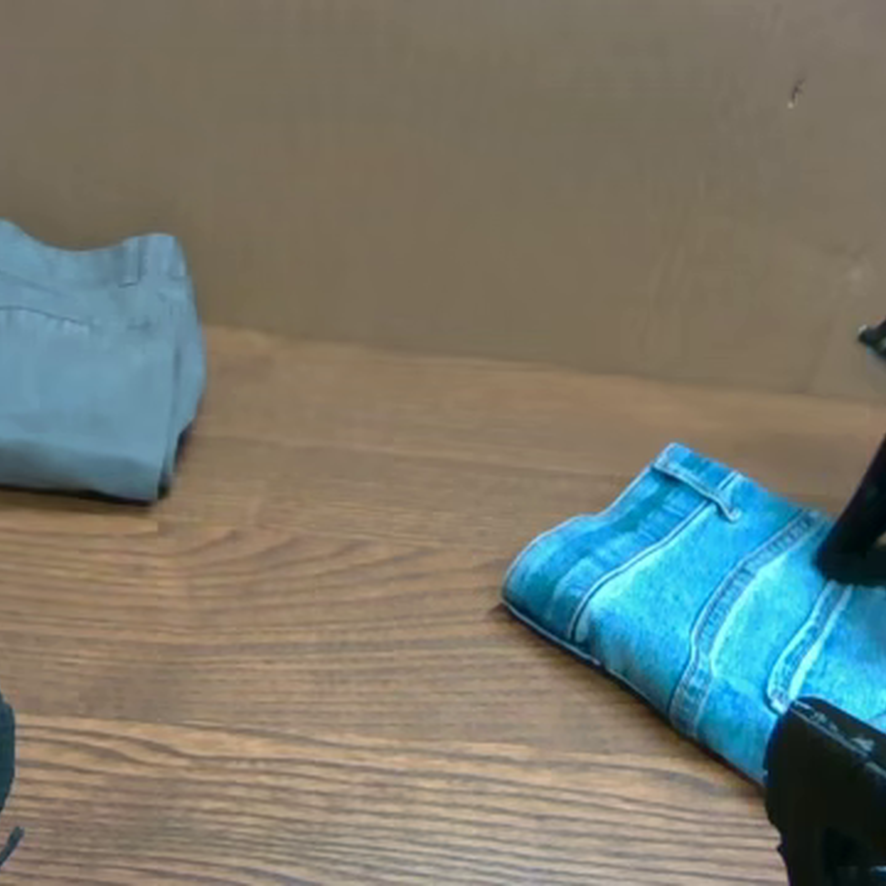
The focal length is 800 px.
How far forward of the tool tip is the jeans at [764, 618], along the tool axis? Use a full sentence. Depth-wise, along the approach, the jeans at [764, 618] lies in front of the fingers by 208 mm.
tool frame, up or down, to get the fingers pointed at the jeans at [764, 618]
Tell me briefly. The gripper should go down.
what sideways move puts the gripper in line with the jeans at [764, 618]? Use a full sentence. Centering the tool tip on the jeans at [764, 618] calls for a sideways translation of 160 mm right.
